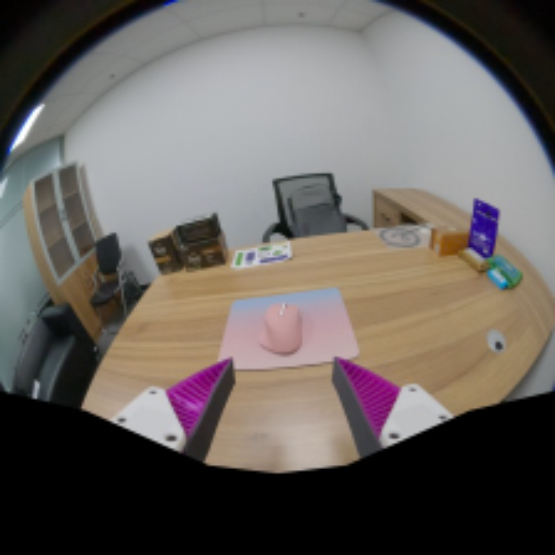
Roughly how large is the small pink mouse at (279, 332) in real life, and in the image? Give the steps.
Actual size ≈ 9.3 cm
Endpoints: (279, 305), (279, 353)
Size in the image = 353 - 305 = 48 px
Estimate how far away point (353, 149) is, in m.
1.537
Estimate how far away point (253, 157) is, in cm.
160.7
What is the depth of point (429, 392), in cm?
23.7
